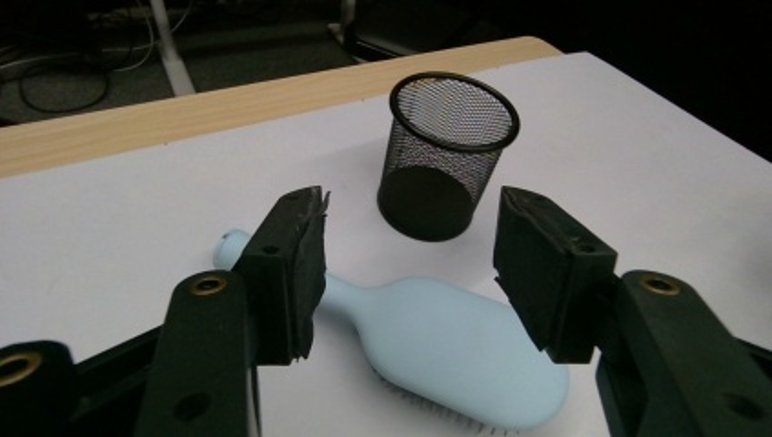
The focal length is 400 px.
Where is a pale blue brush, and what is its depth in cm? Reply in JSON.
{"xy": [446, 341], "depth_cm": 22.0}
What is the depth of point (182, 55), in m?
1.581
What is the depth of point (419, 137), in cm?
24.4
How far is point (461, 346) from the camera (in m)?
0.219
